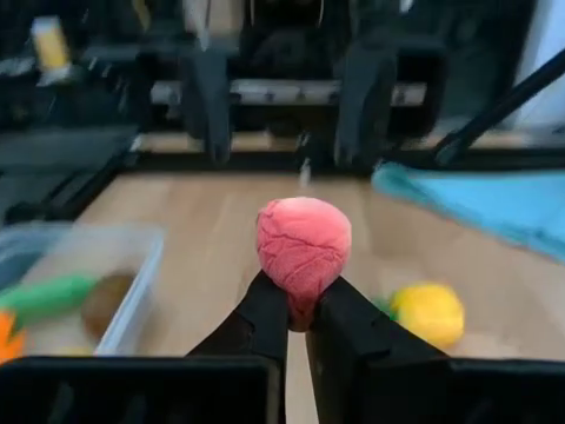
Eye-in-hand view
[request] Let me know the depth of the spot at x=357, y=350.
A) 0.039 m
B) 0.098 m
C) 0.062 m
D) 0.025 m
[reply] C
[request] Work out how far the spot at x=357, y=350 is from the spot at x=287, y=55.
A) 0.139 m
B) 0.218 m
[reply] B
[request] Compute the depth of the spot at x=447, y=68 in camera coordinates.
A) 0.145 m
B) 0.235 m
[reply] B
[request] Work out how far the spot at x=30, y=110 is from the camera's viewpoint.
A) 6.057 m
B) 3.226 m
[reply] B
